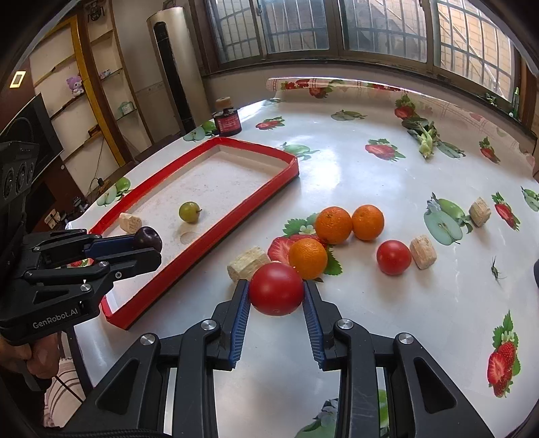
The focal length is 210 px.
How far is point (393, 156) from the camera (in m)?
0.291
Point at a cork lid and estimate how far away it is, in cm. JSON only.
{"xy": [223, 102], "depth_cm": 37.4}
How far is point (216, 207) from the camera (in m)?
0.260
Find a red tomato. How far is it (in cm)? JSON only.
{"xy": [276, 286], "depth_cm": 10.3}
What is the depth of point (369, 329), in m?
0.141
